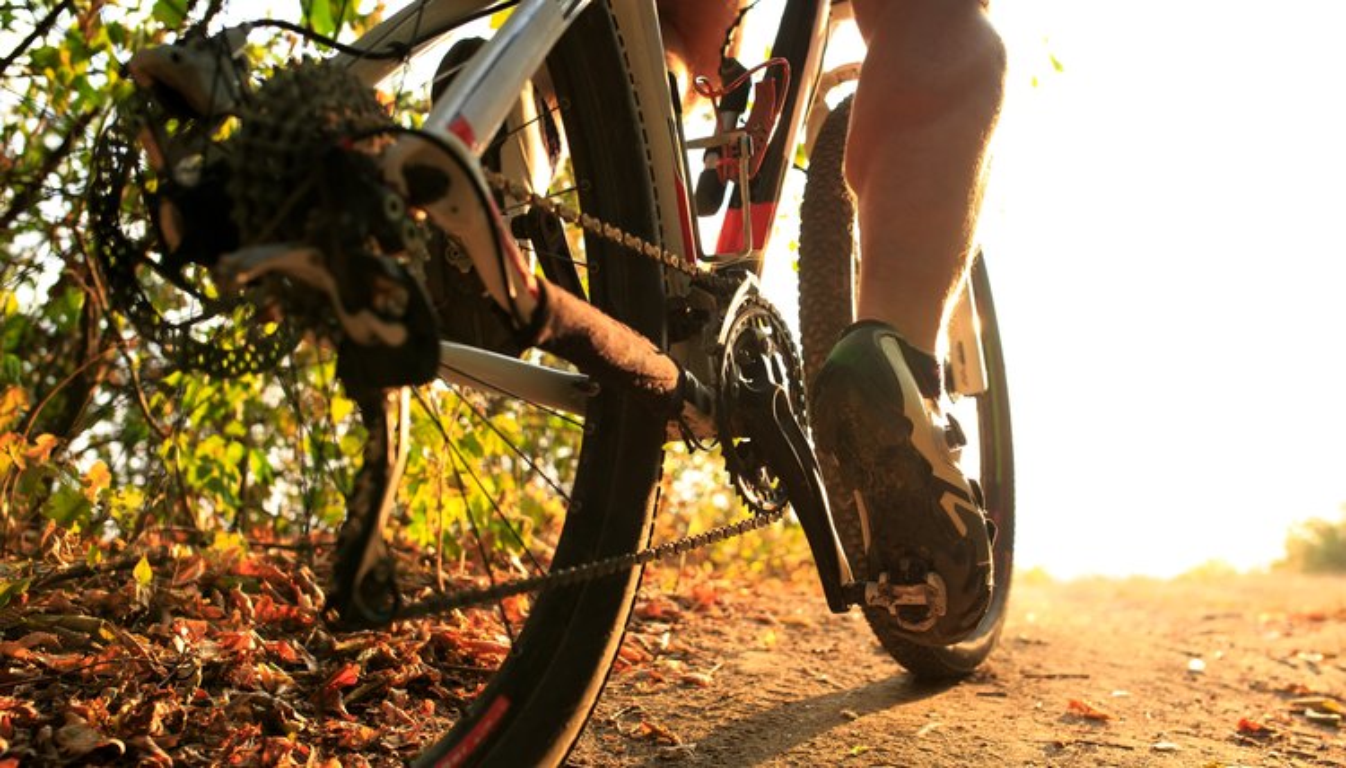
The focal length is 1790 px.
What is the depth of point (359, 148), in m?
1.018
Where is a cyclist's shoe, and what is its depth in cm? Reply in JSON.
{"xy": [901, 483], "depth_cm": 135.5}
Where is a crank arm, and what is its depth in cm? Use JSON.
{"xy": [799, 483], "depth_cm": 141.4}
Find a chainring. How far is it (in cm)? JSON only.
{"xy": [742, 350], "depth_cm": 141.4}
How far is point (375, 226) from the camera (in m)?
1.000
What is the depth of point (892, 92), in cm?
140.2
